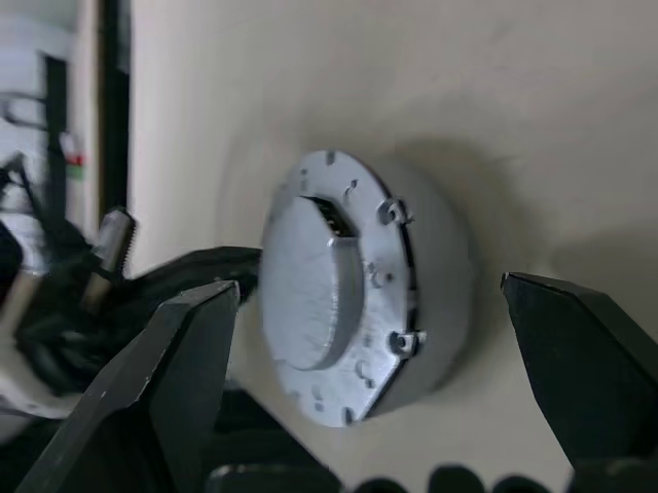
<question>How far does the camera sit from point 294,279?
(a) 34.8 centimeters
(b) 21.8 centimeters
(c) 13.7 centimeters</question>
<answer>(c) 13.7 centimeters</answer>
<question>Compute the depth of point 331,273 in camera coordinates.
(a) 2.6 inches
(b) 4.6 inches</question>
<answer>(b) 4.6 inches</answer>
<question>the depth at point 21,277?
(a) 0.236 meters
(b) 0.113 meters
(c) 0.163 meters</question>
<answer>(c) 0.163 meters</answer>
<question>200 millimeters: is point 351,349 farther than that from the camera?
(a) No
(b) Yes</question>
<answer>(a) No</answer>
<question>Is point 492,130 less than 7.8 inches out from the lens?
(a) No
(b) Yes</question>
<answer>(b) Yes</answer>
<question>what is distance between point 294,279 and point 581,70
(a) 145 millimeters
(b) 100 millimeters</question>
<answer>(b) 100 millimeters</answer>
